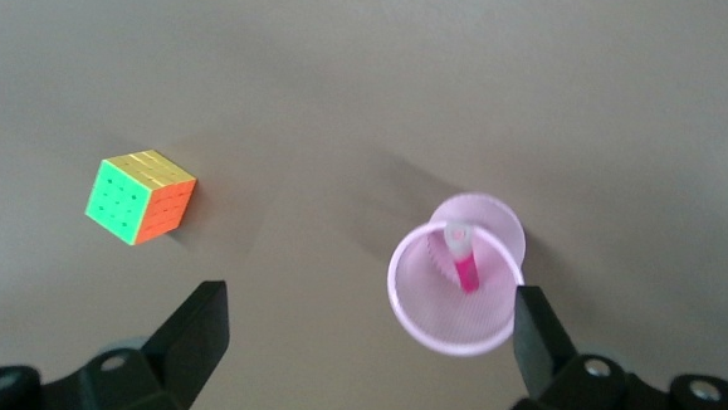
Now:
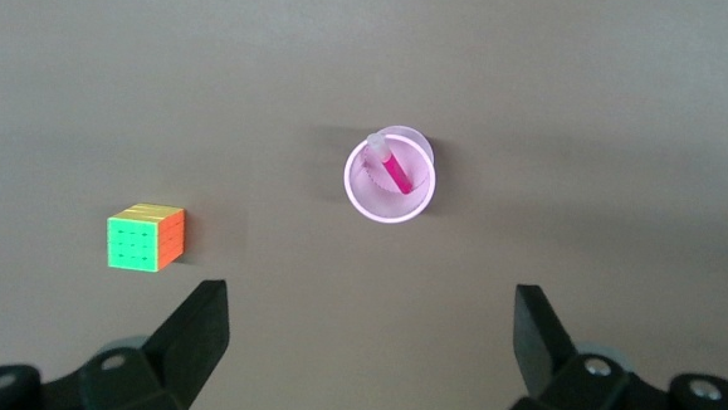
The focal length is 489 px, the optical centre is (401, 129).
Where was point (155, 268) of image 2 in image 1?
[132, 240]
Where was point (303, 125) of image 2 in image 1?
[372, 143]
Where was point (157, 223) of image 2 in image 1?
[153, 190]
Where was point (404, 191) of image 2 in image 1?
[466, 289]
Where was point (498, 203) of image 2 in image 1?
hidden
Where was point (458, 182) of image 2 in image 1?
hidden
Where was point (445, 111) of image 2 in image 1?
[566, 208]
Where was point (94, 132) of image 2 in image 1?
[133, 47]
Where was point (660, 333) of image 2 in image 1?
out of view
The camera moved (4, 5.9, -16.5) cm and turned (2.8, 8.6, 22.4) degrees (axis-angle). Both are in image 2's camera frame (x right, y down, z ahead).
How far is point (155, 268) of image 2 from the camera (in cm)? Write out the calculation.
Same point in image 1: (132, 240)
Lens distortion: small
Without the rotation = (132, 240) rotated by (-2.8, -8.6, -22.4) degrees = (101, 397)
Parallax in y = 397 - 268 = 129 px
Pixels from centre = 397 - 129 = 268 px
Depth = (focal length · move down - pixels from centre · move ahead) / parallax = (489 · 5.9 - 268 · (-16.5)) / 129 = (2885.1 - (-4422)) / 129 = 7307.1 / 129 = 56.6 cm
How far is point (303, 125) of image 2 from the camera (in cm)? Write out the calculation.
Same point in image 1: (372, 143)
Lens distortion: small
Without the rotation = (372, 143) rotated by (-2.8, -8.6, -22.4) degrees = (311, 192)
Parallax in y = 192 - 125 = 67 px
Pixels from centre = 192 - 129 = 63 px
Depth = (focal length · move down - pixels from centre · move ahead) / parallax = (489 · 5.9 - 63 · (-16.5)) / 67 = (2885.1 - (-1039.5)) / 67 = 3924.6 / 67 = 58.6 cm
